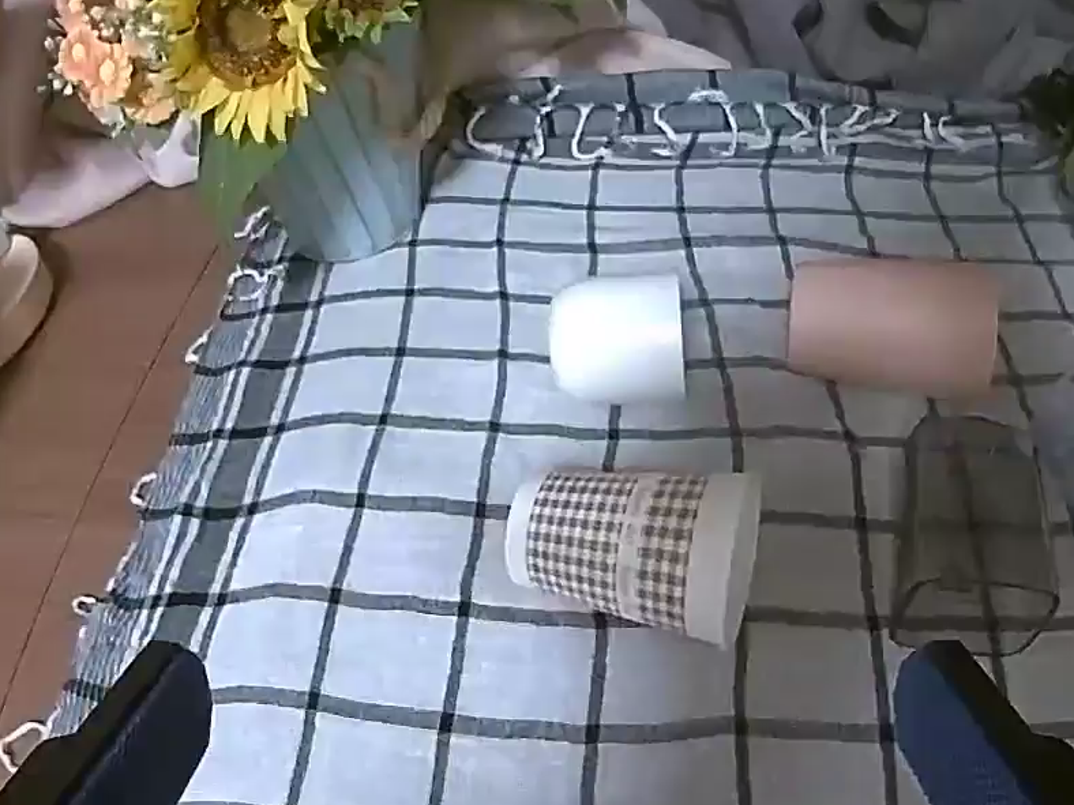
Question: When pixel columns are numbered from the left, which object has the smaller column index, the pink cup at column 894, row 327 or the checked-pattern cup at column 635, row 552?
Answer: the checked-pattern cup

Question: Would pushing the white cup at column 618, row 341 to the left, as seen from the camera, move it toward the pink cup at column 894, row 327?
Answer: no

